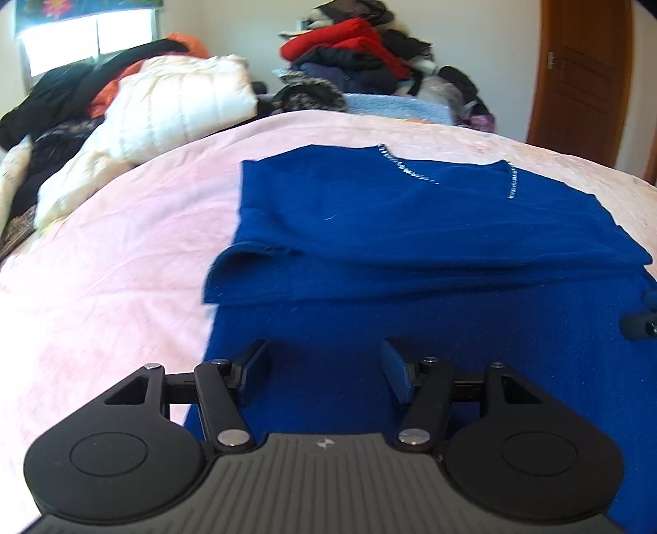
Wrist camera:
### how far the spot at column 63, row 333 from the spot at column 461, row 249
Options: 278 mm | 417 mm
278 mm

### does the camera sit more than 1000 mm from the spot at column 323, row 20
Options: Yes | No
Yes

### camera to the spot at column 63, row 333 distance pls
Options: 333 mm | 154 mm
154 mm

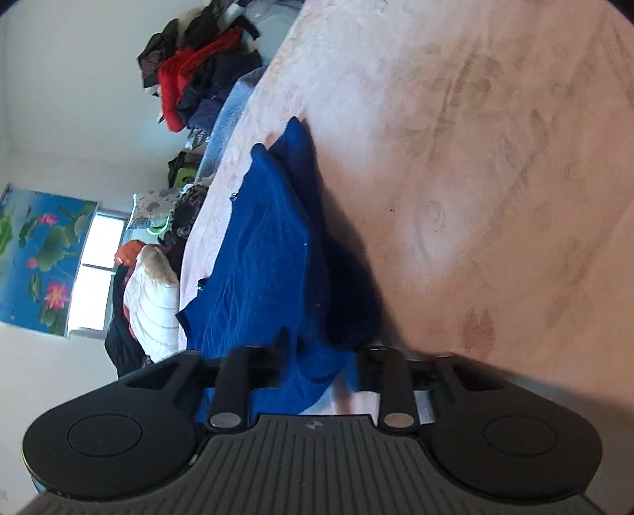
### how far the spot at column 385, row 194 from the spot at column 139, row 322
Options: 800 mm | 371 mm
800 mm

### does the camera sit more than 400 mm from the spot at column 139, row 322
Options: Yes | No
Yes

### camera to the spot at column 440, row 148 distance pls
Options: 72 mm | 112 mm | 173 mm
112 mm

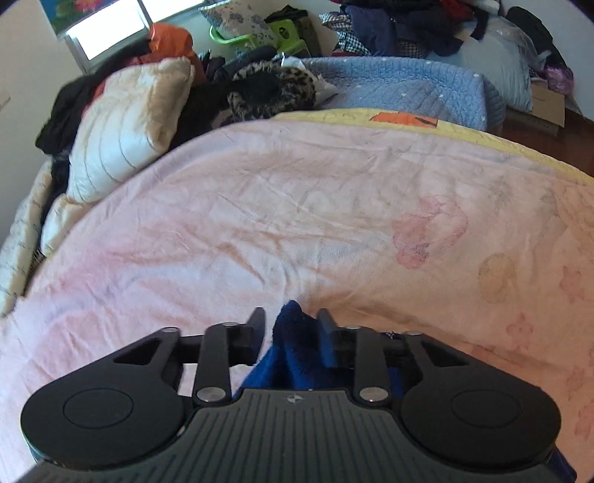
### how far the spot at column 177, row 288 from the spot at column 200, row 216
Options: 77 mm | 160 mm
77 mm

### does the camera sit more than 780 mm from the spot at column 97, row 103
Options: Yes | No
No

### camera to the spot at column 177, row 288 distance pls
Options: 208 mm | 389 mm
208 mm

